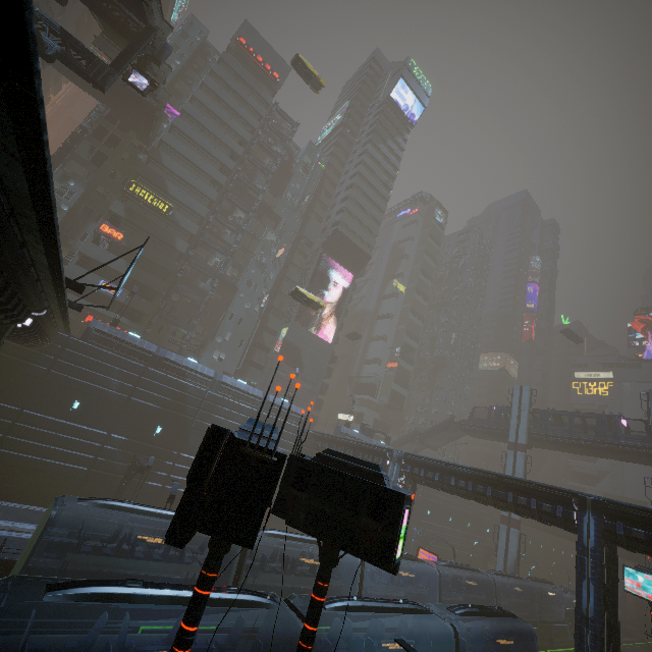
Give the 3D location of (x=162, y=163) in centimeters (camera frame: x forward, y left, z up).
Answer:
(4134, 2074, 2061)

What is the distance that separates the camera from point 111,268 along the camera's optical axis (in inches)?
1451

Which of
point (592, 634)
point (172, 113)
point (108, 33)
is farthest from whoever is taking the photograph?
point (172, 113)

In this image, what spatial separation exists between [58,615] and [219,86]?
58.5 meters

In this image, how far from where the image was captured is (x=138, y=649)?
286 inches

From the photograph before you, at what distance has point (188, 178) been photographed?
43.2 metres

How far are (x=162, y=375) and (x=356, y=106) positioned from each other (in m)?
71.2

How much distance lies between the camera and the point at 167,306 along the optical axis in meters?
42.6

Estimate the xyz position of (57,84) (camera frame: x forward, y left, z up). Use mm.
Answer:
(49781, 40992, 36947)

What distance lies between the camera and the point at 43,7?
31.9 meters

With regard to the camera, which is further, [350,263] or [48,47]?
[350,263]

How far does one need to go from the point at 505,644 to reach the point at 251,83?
66993 millimetres

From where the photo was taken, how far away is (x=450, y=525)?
5275cm

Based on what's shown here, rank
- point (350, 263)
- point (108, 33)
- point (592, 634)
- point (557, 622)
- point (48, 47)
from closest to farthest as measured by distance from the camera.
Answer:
point (592, 634) → point (48, 47) → point (108, 33) → point (557, 622) → point (350, 263)

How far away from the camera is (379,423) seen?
72750mm

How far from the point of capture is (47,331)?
71.9 ft

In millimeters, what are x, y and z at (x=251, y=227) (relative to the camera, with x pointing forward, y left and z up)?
(51375, 11800, 15493)

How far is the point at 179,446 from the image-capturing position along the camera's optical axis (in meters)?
30.2

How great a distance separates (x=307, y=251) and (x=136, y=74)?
129 ft

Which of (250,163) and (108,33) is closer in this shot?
(108,33)

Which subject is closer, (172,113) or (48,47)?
(48,47)

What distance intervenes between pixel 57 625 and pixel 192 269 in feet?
130

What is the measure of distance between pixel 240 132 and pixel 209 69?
469 inches
